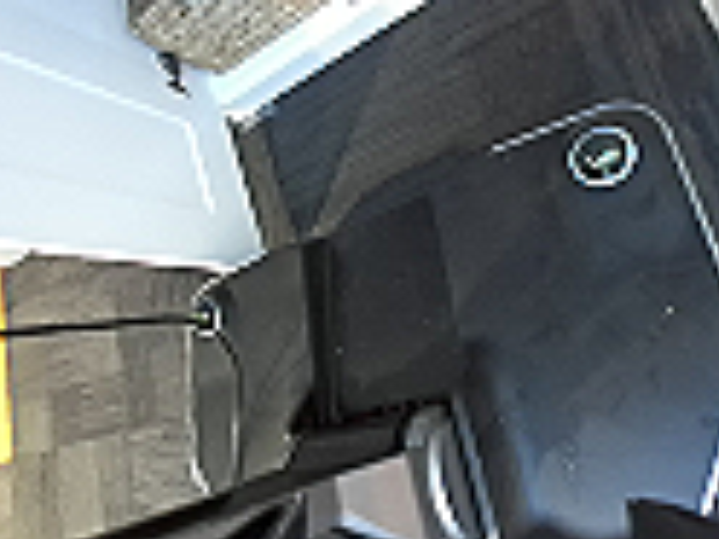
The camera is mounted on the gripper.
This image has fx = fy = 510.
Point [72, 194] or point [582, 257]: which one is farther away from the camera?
Point [72, 194].
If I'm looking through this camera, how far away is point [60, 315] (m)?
Approximately 1.45 meters.
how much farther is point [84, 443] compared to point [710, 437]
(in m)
Approximately 0.99 meters.
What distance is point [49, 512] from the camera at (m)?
Approximately 1.44 meters.
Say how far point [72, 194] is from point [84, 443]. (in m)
Approximately 0.89 meters.
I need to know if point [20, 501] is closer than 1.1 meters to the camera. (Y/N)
N.
